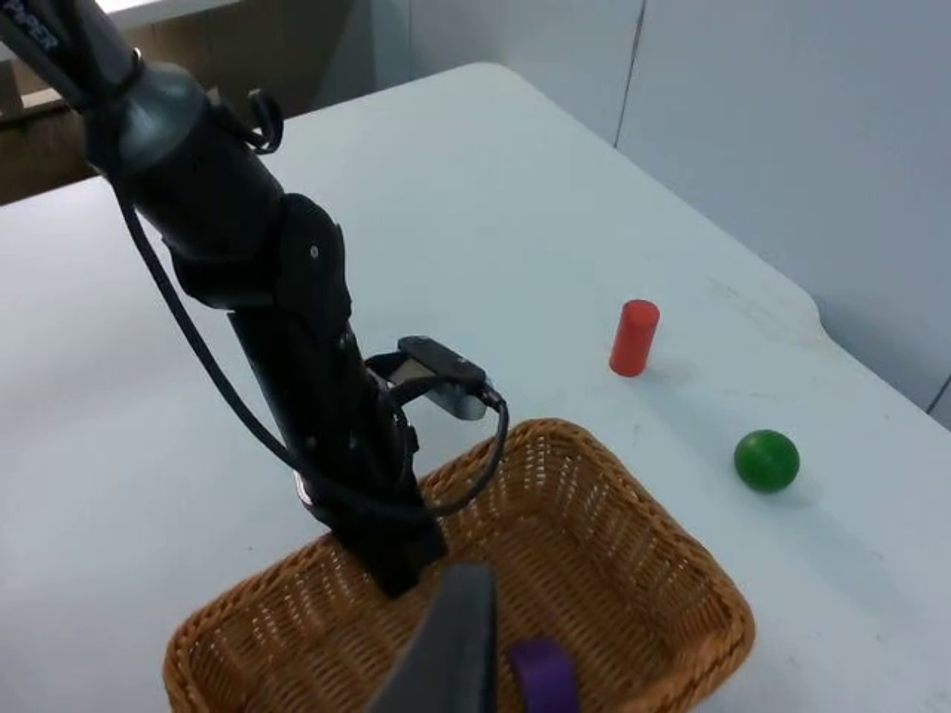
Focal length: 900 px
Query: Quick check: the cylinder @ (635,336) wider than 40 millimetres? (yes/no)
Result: No
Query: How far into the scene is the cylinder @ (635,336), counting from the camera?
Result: 70.8 centimetres
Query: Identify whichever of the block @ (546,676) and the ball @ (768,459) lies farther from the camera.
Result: The ball
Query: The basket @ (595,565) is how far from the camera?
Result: 60.6 centimetres
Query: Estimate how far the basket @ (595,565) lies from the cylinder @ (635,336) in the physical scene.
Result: 19.4 centimetres
